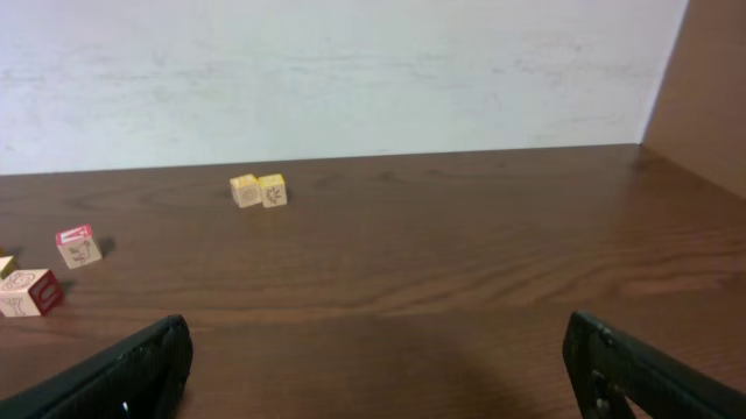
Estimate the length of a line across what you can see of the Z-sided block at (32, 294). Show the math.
True span ≈ 3.9 cm
Endpoints: (32, 270), (32, 315)
Span in pixels = 315 - 270 = 45 px
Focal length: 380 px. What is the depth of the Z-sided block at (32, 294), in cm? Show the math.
Distance = focal length × true span / span in pixels = 380 × 3.9 / 45 = 32.9 cm
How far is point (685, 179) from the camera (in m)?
0.526
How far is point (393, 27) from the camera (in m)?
0.502
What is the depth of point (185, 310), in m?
0.331
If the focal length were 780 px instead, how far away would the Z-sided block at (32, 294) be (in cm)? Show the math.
Distance = focal length × true span / span in pixels = 780 × 3.9 / 45 = 67.6 cm
